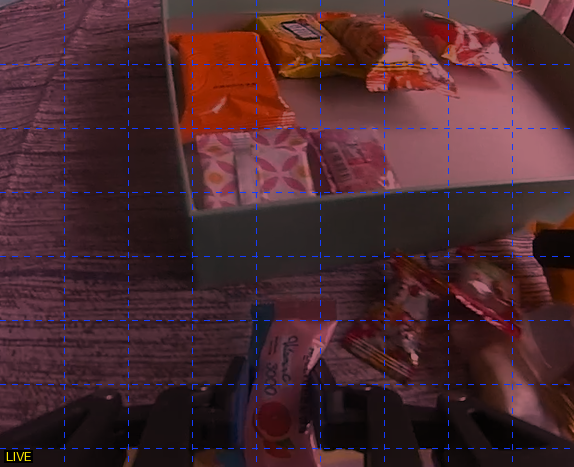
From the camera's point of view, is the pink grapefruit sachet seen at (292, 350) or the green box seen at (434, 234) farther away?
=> the green box
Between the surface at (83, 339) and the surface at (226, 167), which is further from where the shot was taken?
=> the surface at (226, 167)
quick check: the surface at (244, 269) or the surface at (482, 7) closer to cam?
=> the surface at (244, 269)
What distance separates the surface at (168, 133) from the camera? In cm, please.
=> 25.8 cm
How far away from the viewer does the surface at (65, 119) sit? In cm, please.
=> 25.7 cm
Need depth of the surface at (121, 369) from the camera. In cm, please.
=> 17.2 cm
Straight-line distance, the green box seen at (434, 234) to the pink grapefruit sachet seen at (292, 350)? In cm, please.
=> 11.3 cm
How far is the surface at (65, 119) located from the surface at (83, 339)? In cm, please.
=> 15.9 cm
